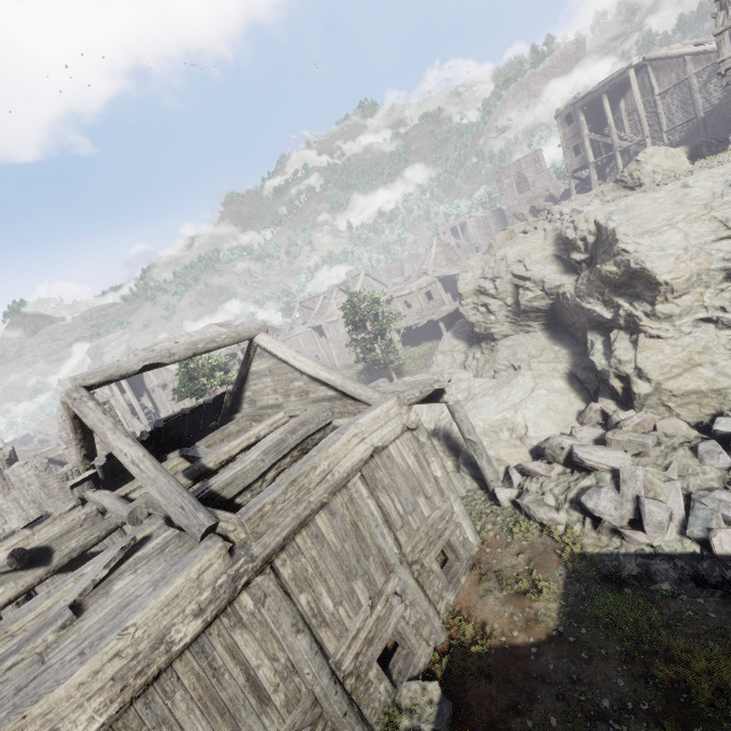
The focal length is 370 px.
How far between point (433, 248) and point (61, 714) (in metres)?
35.1

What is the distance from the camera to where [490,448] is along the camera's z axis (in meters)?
12.2

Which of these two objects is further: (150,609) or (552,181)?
(552,181)

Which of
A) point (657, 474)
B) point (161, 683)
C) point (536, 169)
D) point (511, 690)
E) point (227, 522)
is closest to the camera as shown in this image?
point (161, 683)

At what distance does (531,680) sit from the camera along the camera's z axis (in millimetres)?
6656

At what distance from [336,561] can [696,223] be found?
12.7 metres

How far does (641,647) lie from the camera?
247 inches

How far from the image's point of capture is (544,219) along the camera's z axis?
58.4 ft

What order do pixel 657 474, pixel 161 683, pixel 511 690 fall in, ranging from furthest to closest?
pixel 657 474
pixel 511 690
pixel 161 683

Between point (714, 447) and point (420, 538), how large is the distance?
6.96 m

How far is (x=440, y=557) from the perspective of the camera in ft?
33.0

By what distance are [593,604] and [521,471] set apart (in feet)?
13.2

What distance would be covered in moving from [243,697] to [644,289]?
12829mm

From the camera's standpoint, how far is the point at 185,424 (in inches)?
485

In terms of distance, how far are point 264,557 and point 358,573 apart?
2139 millimetres

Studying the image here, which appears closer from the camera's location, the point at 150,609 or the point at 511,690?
the point at 150,609

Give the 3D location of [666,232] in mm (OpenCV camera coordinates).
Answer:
(8376, -3703, 10172)

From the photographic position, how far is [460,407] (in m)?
10.4

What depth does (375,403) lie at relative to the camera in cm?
858

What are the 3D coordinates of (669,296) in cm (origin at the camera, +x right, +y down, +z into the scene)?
(819, -186, 984)

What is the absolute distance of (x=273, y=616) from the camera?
221 inches

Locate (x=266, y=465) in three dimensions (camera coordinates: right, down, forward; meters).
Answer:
(-2.28, 2.31, 8.45)

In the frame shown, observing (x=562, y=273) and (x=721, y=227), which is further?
(x=562, y=273)
